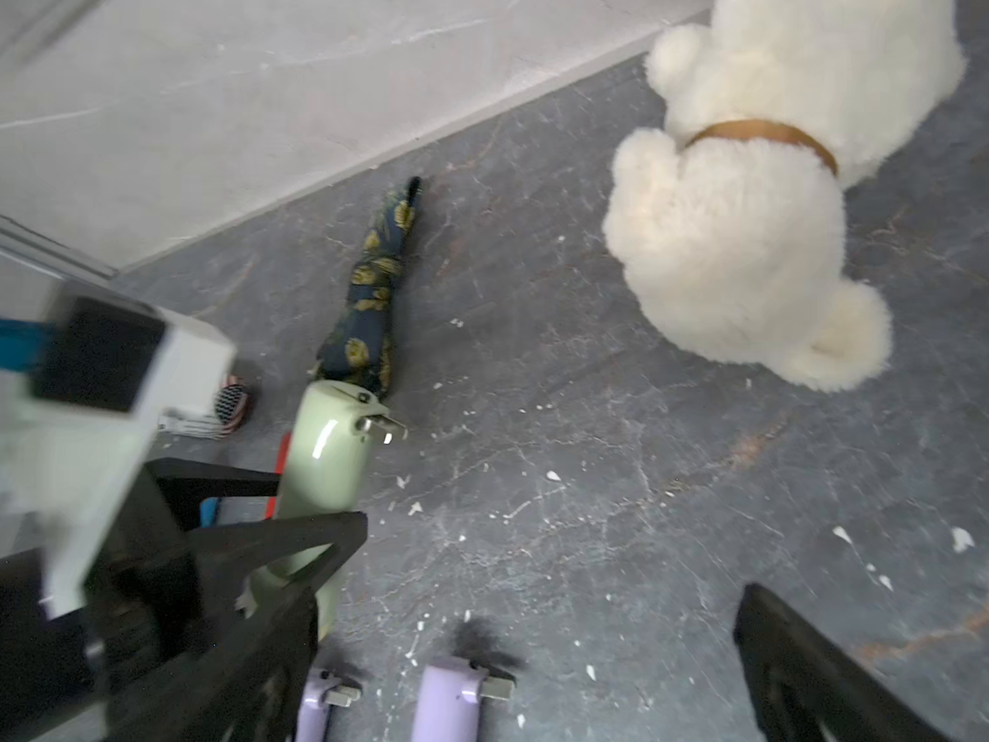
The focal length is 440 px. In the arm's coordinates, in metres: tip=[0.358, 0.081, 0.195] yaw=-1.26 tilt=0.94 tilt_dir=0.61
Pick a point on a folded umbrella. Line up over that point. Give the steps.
Folded umbrella: at (371, 304)
Spot straight below the gripper: (654, 582)
Error right in the image: about -0.211 m
Error up in the image: about 0.196 m
Image right, in the arm's axes = (cos(yaw), sin(yaw)) = (cos(-1.26), sin(-1.26)) = (0.306, -0.952)
Image up, in the arm's axes = (-sin(yaw), cos(yaw)) = (0.952, 0.306)
Move = error right * image right + error up * image up = -0.211 * (0.306, -0.952) + 0.196 * (0.952, 0.306) = (0.122, 0.261) m
New position = tip + move = (0.358, 0.081) + (0.122, 0.261) = (0.480, 0.342) m
Length of the move = sqrt(0.122^2 + 0.261^2) = 0.288 m
Lined up already (within 0.02 m)? 0.288 >= 0.02, so no
